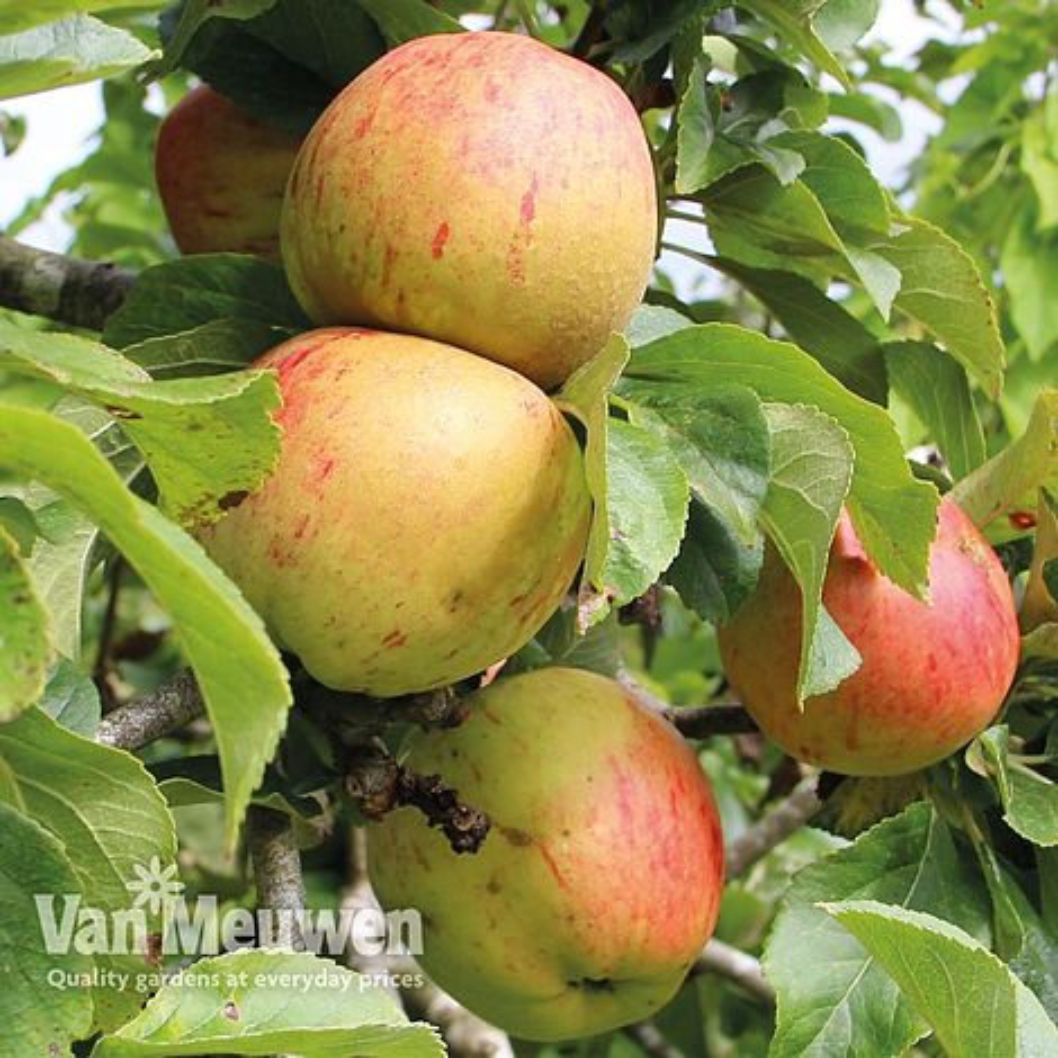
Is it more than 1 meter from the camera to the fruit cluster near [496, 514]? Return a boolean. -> false
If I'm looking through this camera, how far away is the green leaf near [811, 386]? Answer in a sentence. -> Its depth is about 0.608 meters.
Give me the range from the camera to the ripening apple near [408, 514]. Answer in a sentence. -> That's 0.547 meters.
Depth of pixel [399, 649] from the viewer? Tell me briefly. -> Looks like 0.559 meters.
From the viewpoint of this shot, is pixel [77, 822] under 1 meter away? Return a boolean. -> true
